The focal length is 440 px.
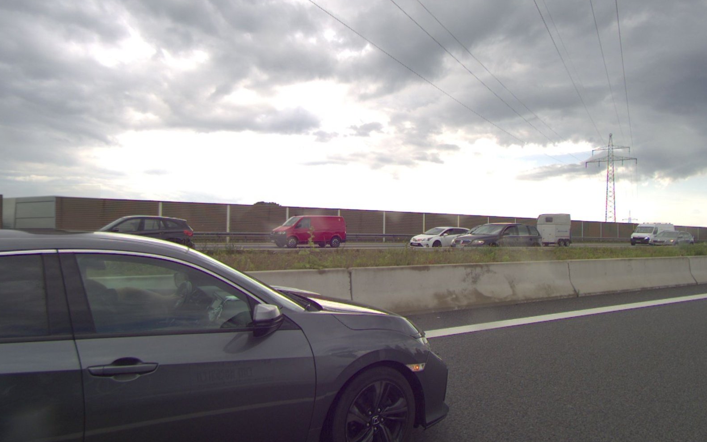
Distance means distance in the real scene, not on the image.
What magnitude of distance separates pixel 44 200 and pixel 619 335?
31.2m

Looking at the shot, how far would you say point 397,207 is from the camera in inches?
1691

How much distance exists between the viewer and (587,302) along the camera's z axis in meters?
8.82

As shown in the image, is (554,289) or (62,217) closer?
(554,289)

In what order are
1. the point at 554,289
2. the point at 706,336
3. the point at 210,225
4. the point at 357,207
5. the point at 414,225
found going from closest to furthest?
the point at 706,336 → the point at 554,289 → the point at 210,225 → the point at 357,207 → the point at 414,225

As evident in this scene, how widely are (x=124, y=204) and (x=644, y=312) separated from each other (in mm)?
30106

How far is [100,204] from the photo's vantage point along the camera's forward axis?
2870 cm

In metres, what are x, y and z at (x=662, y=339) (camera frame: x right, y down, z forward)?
(4.19, 1.56, 6.25)

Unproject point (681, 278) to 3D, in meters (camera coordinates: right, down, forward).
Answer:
(9.48, 1.59, 13.33)

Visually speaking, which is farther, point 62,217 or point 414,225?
point 414,225

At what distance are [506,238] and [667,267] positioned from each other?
4623 millimetres

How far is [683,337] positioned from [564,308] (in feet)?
6.67

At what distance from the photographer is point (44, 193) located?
2699 centimetres

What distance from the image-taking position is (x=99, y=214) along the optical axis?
28.7 metres

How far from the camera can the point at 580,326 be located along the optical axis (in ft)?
22.6

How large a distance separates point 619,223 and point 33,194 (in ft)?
243

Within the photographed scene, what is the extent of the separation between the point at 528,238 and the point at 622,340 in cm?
1022

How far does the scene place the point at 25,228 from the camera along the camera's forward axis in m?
24.7

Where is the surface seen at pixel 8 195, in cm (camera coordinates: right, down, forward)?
(-2129, -152, 2593)

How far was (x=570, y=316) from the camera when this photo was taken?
760 cm

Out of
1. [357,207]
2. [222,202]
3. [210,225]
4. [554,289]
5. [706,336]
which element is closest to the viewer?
[706,336]

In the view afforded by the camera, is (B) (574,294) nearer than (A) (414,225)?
Yes

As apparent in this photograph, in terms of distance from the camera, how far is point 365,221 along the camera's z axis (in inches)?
1606
